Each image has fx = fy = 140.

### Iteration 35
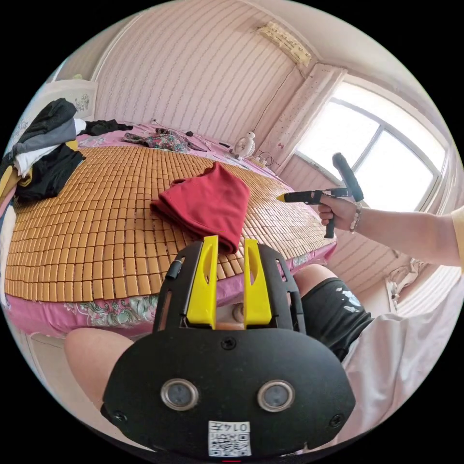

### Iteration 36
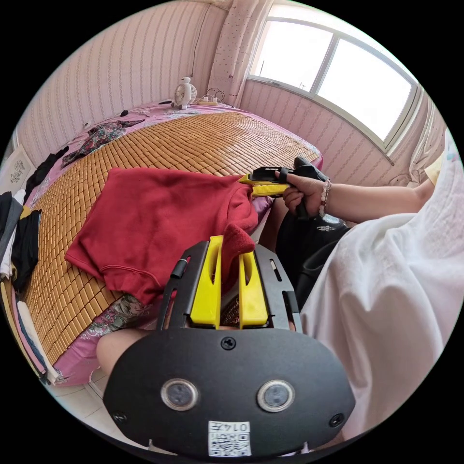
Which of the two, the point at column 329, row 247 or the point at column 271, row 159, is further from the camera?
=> point at column 271, row 159
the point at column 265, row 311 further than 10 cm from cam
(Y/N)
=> N
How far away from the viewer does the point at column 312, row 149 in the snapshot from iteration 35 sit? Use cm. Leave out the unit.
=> 165.2
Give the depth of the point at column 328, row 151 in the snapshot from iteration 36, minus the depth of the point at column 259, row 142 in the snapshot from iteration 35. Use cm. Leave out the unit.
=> -93.9
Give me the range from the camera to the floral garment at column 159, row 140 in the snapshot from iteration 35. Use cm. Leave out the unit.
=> 64.7
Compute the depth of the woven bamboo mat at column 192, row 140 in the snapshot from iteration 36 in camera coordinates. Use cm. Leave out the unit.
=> 52.0
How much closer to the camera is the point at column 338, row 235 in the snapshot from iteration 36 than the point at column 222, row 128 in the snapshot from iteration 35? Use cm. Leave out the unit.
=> 140.2
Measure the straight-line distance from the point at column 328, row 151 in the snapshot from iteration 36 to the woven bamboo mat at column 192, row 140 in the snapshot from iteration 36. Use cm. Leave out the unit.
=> 146.8
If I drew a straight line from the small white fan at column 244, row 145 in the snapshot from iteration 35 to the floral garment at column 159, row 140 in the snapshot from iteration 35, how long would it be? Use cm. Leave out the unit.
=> 83.4
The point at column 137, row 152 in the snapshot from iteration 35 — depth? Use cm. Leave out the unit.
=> 52.9
